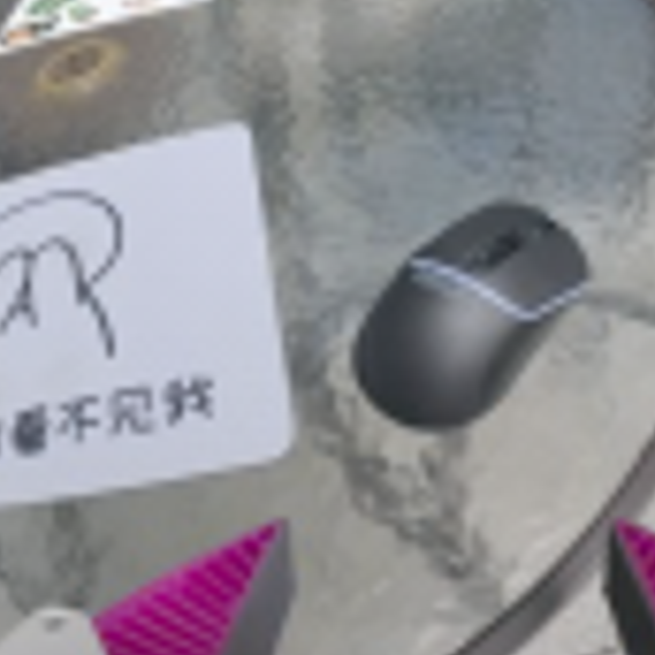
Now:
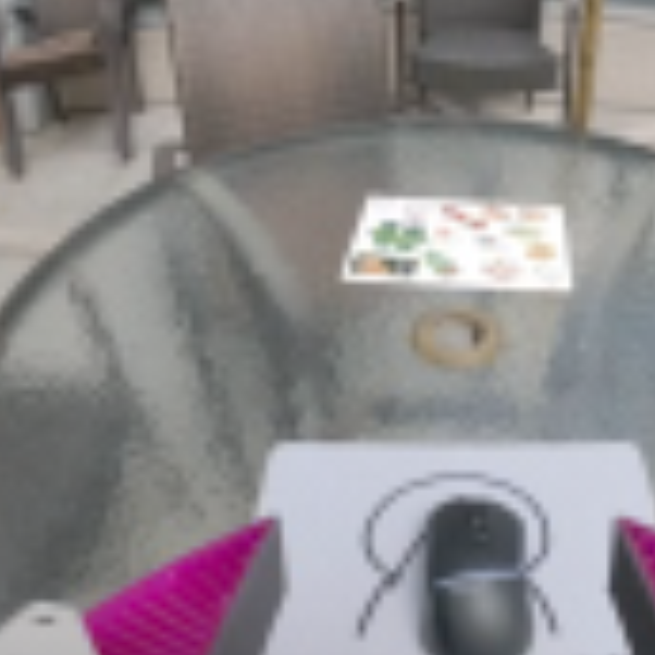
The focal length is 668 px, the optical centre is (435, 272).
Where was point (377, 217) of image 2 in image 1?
out of view
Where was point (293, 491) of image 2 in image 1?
out of view
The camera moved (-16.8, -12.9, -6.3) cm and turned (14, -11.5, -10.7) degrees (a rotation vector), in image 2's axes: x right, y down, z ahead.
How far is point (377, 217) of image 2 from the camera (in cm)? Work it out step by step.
Match in image 1: out of view, so can't triangulate
Depth by eye ≈ 71.4 cm
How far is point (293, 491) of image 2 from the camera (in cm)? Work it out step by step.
Match in image 1: out of view, so can't triangulate
Depth by eye ≈ 42.9 cm
